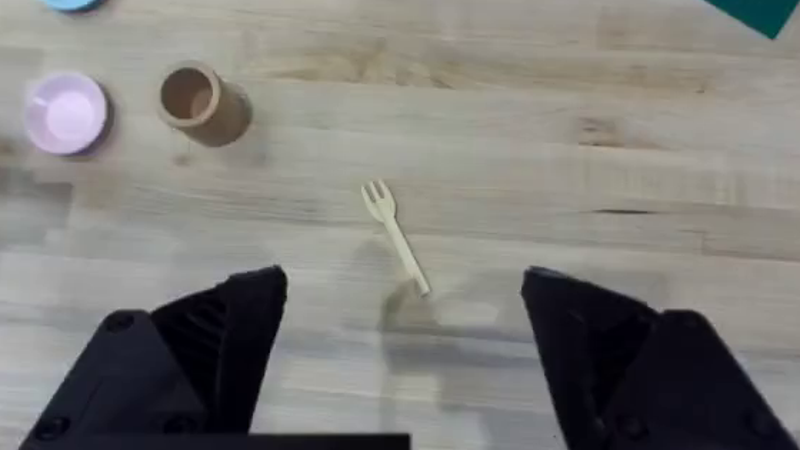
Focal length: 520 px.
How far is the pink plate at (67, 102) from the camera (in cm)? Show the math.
Actual size ~ 8.0 cm
Edges: (26, 113), (107, 113)
Apparent size = 107 - 26 = 81 px
Depth = focal length * actual size / apparent size = 520 * 8.0 / 81 = 51.4 cm
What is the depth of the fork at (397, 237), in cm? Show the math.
Actual size ~ 11.4 cm
Edges: (369, 181), (426, 295)
Apparent size = sqrt((426 - 369)**2 + (295 - 181)**2) = 127 px
Depth = focal length * actual size / apparent size = 520 * 11.4 / 127 = 46.7 cm
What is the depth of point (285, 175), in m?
0.480
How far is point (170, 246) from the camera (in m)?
0.480
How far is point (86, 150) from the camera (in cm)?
49.3
